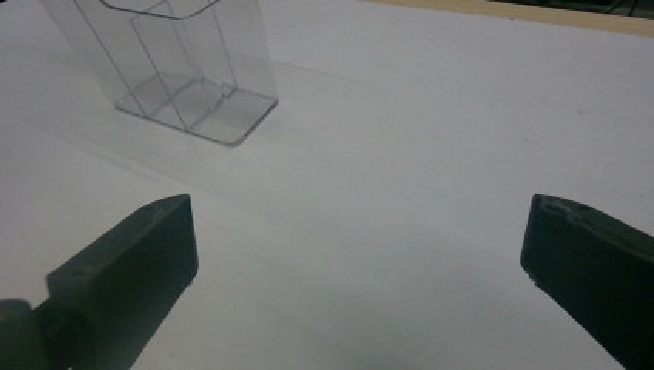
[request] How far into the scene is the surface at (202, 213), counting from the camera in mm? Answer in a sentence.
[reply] The surface at (202, 213) is at a depth of 194mm.
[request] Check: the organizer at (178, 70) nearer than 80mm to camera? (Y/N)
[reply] N.
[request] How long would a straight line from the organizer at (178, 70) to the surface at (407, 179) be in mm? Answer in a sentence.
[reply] The distance separating the organizer at (178, 70) and the surface at (407, 179) is roughly 146mm.
